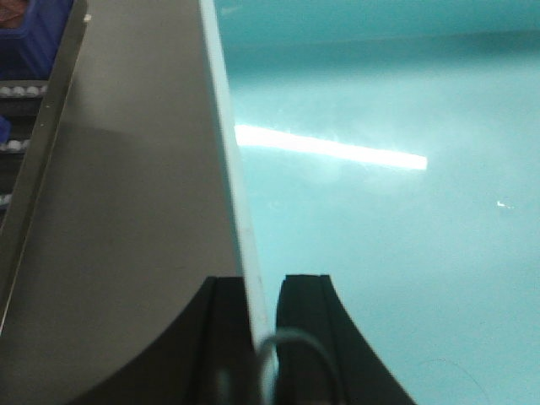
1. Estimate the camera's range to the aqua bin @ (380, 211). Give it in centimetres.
roughly 21.6 cm
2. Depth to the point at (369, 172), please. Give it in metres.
roughly 0.232 m
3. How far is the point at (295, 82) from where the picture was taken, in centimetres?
roughly 29.0 cm
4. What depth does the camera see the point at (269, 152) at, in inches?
roughly 9.2 in
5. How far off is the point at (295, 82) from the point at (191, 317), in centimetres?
roughly 22.7 cm
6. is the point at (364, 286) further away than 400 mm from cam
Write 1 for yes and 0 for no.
0
